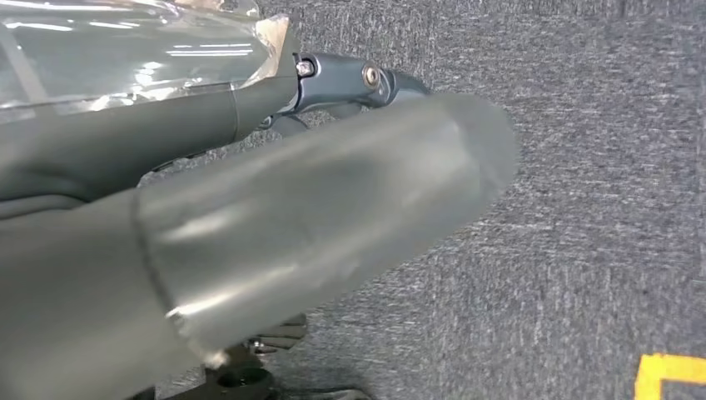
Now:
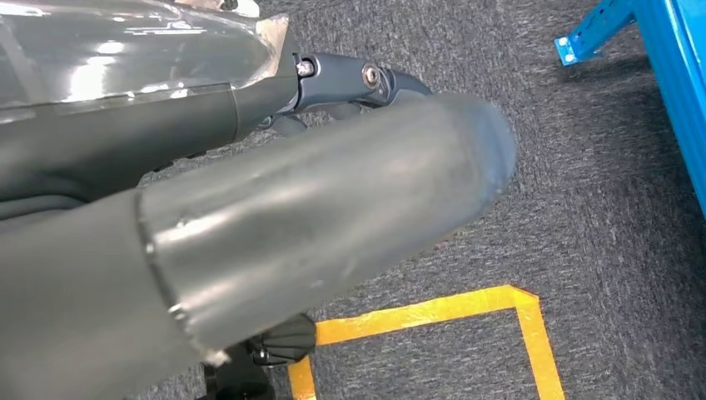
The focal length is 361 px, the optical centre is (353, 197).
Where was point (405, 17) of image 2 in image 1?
out of view
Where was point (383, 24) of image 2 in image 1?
out of view
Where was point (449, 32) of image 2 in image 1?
out of view
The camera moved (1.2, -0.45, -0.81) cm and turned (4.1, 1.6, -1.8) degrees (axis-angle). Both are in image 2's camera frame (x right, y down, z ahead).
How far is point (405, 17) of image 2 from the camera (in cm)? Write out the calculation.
Same point in image 1: out of view, so can't triangulate
Depth by eye ~ 64.9 cm
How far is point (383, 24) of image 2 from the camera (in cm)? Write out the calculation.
Same point in image 1: out of view, so can't triangulate
Depth by eye ~ 64.7 cm
